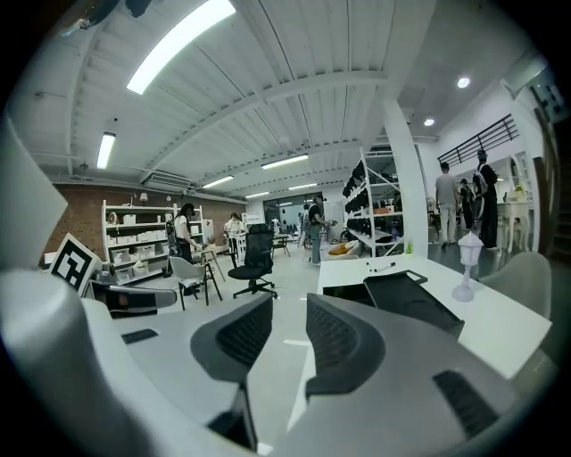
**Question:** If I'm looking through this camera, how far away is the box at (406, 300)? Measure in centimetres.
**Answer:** 22.4

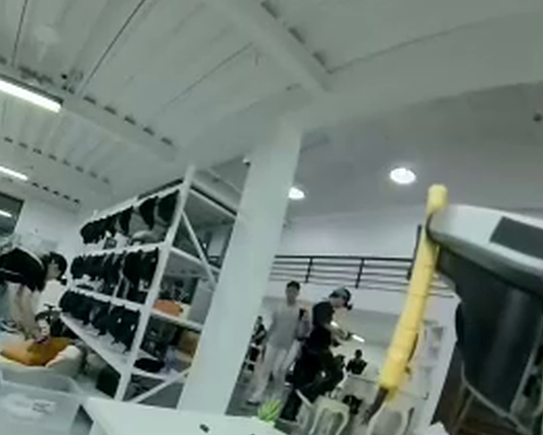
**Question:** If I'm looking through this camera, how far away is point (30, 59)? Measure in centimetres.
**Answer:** 242.9

